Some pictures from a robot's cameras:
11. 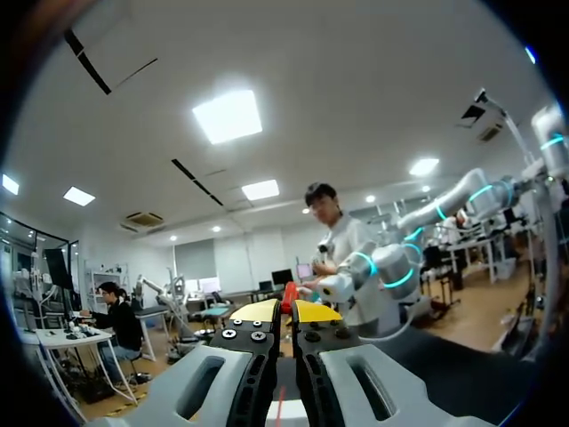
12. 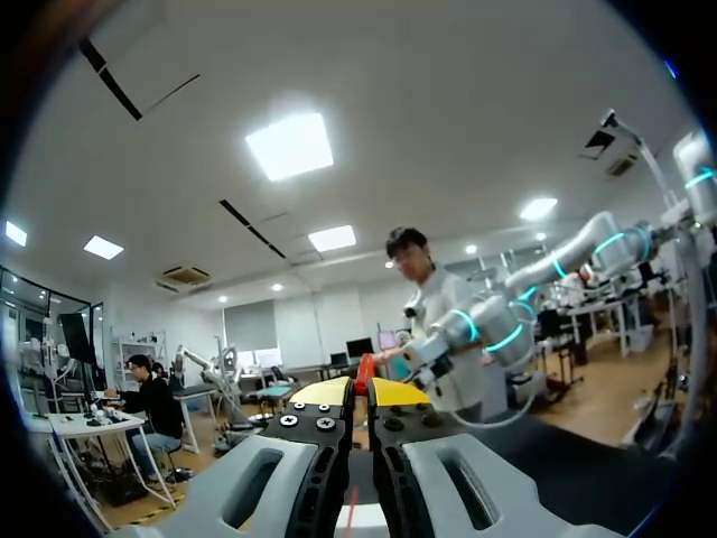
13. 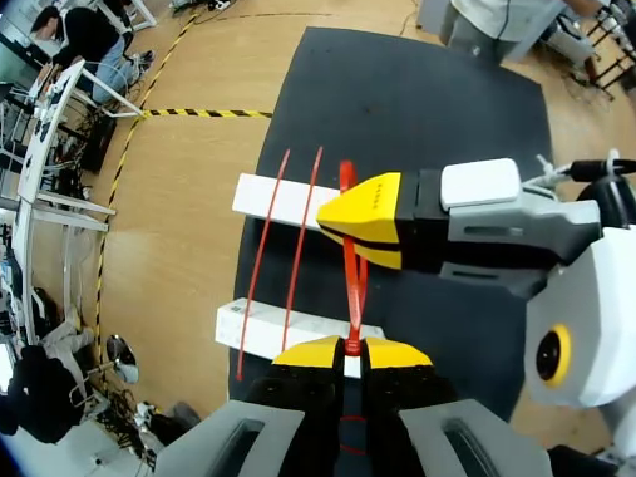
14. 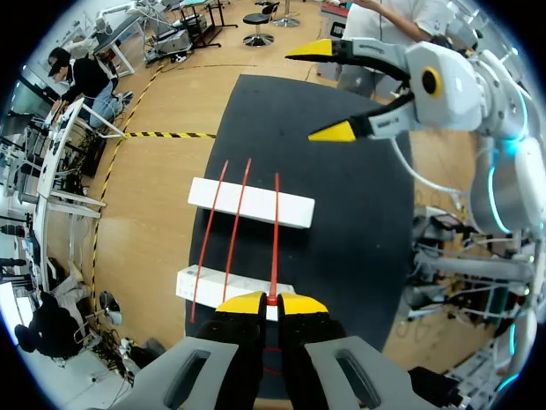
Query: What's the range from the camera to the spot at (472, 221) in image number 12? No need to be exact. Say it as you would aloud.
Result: Three hundred sixty-four centimetres.
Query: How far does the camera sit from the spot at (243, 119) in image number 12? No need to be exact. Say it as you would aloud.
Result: One hundred twenty-two centimetres.
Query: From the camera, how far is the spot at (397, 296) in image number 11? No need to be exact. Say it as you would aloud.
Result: Forty-six centimetres.
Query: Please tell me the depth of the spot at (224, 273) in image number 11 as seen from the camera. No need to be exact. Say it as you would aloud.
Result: Five hundred nine centimetres.
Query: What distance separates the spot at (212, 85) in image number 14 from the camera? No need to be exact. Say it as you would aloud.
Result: One hundred forty-five centimetres.
